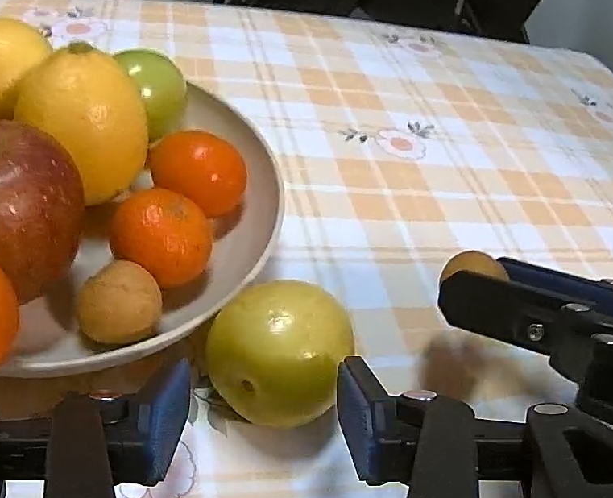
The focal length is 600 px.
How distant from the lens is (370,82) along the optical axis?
0.398 m

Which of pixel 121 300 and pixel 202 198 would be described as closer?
pixel 121 300

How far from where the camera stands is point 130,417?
102mm

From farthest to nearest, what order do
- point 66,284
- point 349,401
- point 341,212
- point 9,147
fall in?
point 341,212, point 66,284, point 9,147, point 349,401

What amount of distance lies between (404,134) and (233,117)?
12.3cm

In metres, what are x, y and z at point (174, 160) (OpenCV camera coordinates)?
(-0.053, -0.036, 0.238)

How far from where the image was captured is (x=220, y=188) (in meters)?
0.242

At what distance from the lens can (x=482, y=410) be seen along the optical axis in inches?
8.70

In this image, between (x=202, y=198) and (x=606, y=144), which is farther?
(x=606, y=144)

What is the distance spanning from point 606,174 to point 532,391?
0.228 meters

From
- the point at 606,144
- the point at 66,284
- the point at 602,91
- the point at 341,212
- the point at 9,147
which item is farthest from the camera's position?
the point at 602,91

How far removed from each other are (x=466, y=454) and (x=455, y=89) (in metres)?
0.380

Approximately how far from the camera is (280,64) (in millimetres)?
389

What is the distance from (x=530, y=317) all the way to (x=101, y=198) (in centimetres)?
16.0

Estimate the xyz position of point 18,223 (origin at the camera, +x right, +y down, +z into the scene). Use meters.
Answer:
(-0.084, -0.007, 0.162)

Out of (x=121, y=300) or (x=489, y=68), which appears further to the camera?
(x=489, y=68)

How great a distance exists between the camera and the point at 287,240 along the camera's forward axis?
0.870 feet

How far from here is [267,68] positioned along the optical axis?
1.248 ft

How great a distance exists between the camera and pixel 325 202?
29.2cm

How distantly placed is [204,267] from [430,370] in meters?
0.096

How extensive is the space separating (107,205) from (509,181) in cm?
23.0

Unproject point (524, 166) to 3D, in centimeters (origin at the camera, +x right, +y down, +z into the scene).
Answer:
(14.0, -5.1, 36.6)

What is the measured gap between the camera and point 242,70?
1.223 ft
